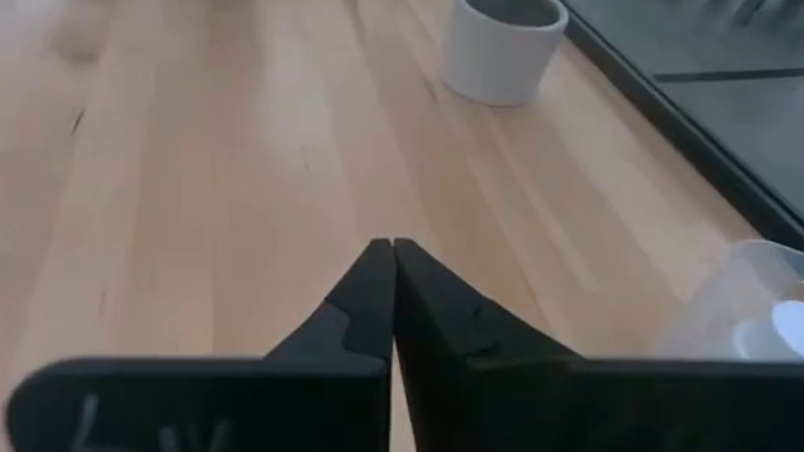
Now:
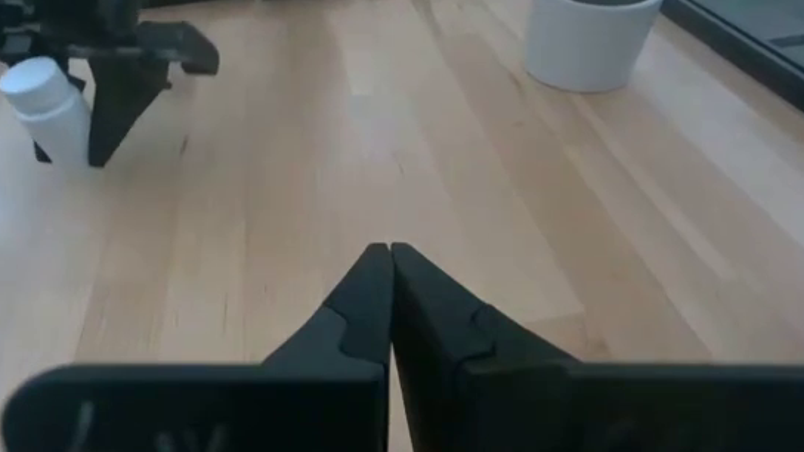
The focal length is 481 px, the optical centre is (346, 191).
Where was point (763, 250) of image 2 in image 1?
[625, 266]
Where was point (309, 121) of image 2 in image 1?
[219, 107]
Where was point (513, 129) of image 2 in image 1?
[421, 134]
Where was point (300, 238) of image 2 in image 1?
[194, 228]
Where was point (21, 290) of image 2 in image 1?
out of view
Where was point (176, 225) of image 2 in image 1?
[59, 205]
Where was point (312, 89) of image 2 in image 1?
[227, 73]
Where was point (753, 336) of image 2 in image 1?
[607, 344]
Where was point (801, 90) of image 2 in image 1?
[672, 124]
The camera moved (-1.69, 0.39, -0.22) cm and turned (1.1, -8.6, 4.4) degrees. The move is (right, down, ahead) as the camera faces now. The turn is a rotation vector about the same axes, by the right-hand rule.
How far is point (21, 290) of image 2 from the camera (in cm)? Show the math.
Match in image 1: out of view, so can't triangulate
Depth by eye ≈ 29.3 cm
